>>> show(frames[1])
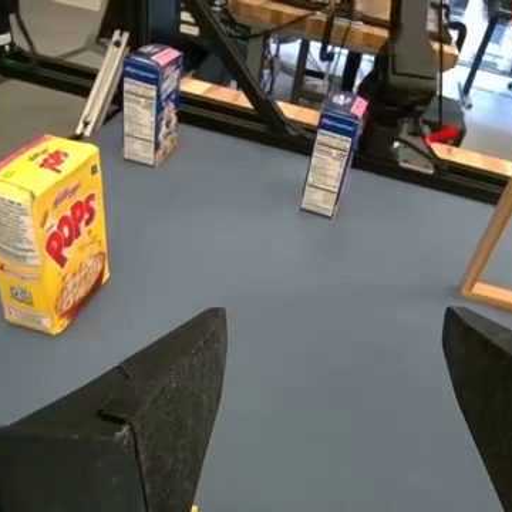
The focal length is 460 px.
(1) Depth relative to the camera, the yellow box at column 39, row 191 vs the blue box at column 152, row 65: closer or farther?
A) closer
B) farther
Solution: A) closer
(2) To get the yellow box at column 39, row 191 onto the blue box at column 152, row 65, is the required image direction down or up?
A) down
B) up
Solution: B) up
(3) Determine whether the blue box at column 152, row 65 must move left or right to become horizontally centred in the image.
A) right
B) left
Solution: A) right
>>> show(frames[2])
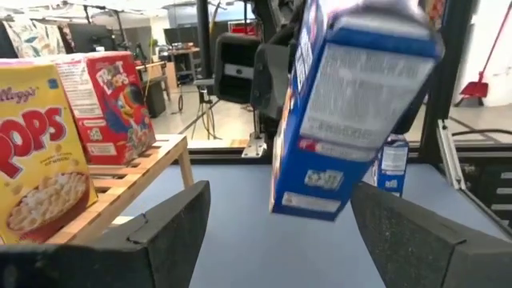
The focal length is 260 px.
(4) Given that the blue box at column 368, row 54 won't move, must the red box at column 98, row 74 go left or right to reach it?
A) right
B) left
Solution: A) right
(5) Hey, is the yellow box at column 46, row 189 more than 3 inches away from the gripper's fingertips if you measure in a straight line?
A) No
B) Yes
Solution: B) Yes
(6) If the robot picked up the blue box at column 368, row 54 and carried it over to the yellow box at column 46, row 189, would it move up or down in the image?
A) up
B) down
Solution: B) down
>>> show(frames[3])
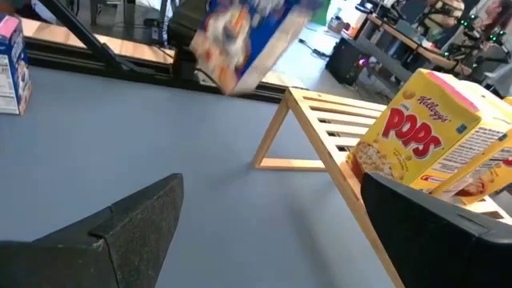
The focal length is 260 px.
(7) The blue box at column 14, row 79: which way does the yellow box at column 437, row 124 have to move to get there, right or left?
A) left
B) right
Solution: A) left
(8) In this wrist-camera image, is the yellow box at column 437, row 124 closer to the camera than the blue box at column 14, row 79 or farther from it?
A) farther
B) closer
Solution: B) closer
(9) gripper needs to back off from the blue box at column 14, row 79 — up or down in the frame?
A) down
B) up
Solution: A) down
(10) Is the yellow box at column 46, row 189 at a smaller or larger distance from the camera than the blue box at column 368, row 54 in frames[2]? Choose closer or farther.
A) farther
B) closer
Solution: A) farther
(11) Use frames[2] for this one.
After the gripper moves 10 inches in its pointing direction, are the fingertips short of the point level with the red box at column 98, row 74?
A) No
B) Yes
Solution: A) No
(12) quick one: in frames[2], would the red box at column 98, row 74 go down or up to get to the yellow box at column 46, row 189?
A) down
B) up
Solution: A) down
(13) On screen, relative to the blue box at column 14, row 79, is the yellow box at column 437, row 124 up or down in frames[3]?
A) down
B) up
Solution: A) down
